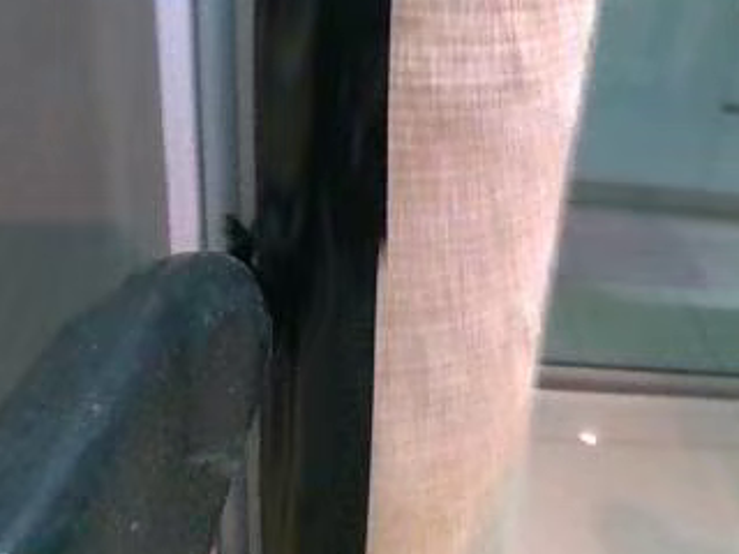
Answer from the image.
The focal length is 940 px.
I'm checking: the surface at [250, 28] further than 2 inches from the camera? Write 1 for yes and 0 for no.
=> 1
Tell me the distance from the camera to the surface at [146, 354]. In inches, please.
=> approximately 2.9 inches
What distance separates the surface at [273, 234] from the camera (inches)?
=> approximately 3.7 inches
